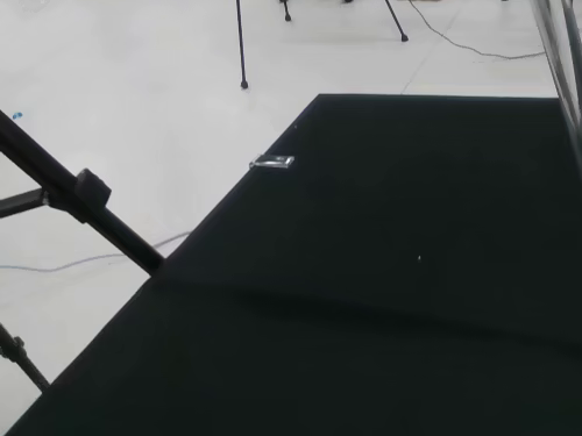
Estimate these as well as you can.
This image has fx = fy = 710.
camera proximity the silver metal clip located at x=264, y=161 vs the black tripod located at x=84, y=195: black tripod
